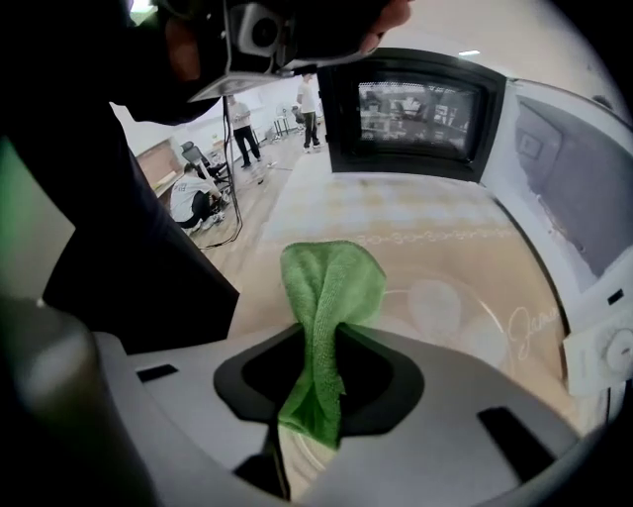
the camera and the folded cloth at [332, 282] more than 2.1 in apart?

Yes

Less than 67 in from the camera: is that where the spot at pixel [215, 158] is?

No

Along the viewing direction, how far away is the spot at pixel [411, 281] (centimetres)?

~14.9 cm

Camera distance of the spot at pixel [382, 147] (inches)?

~9.8 in

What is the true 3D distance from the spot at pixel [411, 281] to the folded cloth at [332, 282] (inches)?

~4.0 in

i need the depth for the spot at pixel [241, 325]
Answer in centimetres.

~15.4 cm

